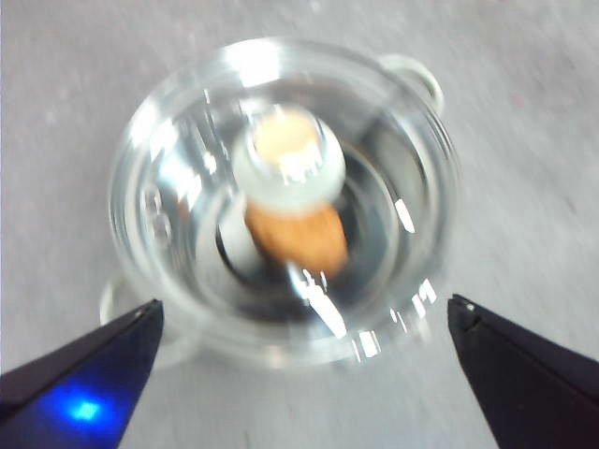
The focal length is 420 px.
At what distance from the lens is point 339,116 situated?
359 mm

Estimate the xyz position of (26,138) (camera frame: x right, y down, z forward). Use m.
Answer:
(-0.312, -0.096, 0.476)

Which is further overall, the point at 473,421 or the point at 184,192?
the point at 473,421

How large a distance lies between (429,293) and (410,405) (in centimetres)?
14.7

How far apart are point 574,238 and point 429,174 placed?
21.5cm

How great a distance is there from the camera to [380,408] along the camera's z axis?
0.380 meters

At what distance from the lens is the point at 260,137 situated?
0.247m

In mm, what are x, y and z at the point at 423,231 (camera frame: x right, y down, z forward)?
(84, 5, 306)

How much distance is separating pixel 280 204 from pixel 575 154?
1.202ft

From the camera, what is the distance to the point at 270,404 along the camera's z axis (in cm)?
38.1

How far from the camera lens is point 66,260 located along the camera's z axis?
428 mm

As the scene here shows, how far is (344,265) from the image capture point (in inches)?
15.36

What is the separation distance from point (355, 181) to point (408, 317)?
152 mm

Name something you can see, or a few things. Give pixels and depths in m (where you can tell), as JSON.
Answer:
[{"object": "clear glass lid", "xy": [282, 200]}, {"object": "potato", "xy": [298, 237], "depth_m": 0.337}]

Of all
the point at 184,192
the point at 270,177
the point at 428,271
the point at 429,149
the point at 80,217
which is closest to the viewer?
the point at 270,177

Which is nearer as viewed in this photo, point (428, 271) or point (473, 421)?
point (428, 271)

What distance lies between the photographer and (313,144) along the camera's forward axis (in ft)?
0.805

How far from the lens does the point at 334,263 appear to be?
37.8 cm
